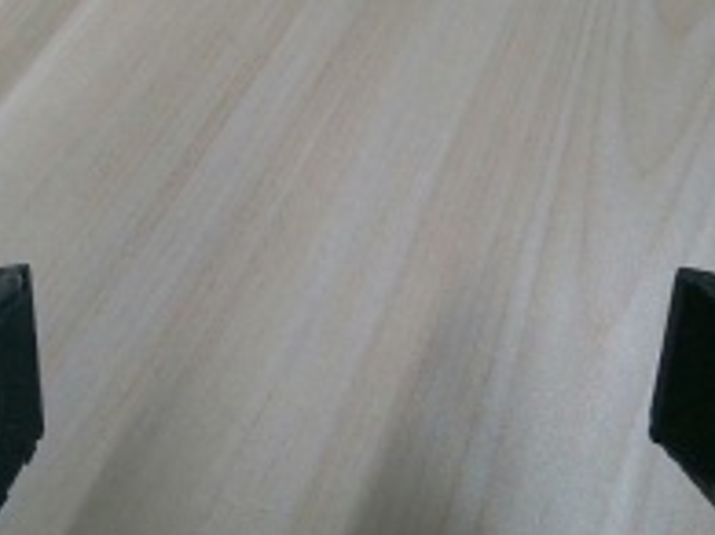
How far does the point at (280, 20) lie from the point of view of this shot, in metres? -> 0.169
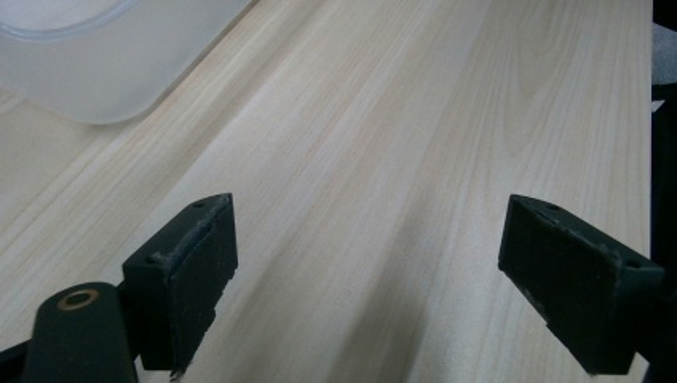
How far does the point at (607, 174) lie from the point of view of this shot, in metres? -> 0.167
